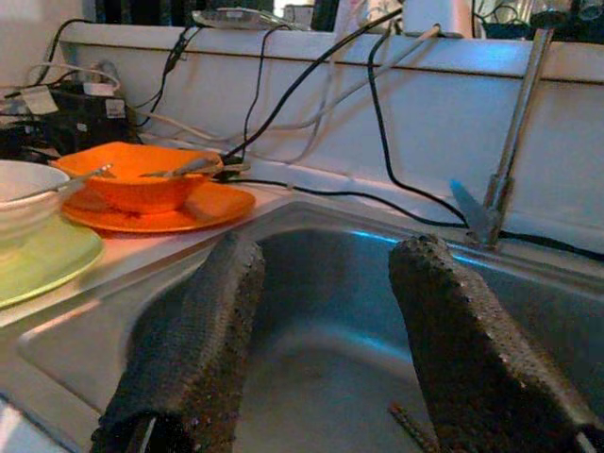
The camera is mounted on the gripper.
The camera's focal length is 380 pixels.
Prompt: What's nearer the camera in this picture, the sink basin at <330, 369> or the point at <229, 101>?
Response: sink basin at <330, 369>

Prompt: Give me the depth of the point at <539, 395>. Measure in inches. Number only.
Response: 2.2

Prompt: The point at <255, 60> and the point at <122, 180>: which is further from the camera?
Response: point at <255, 60>

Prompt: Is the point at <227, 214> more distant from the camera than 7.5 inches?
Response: Yes

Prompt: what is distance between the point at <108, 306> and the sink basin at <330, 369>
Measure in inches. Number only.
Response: 12.1

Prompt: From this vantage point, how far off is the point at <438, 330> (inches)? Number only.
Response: 3.0

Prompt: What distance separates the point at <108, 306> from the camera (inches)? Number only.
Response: 11.4

